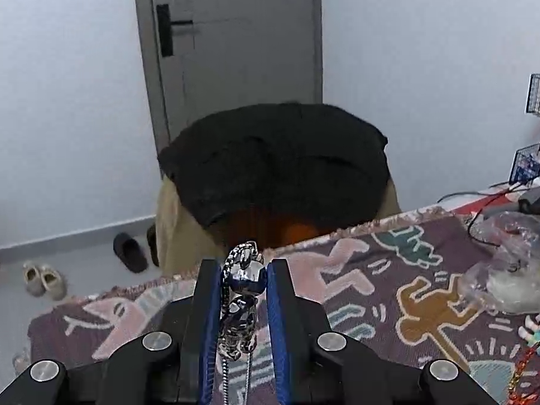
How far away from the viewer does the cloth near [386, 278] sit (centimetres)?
55 centimetres
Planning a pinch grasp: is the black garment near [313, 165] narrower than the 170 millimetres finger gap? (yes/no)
no
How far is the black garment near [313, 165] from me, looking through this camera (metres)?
0.76 metres
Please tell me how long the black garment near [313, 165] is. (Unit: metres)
0.49 metres
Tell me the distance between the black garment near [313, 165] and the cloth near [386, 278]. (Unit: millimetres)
292 millimetres
